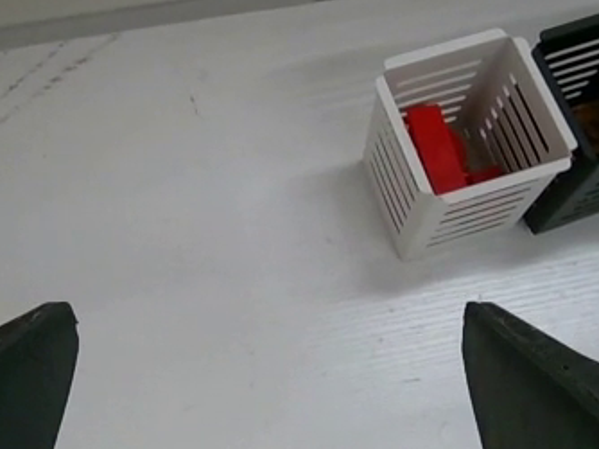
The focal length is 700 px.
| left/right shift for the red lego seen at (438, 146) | right: 9 centimetres |
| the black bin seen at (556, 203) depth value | 40 centimetres |
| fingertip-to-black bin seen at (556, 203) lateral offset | right: 16 centimetres |
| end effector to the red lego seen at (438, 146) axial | 21 centimetres |
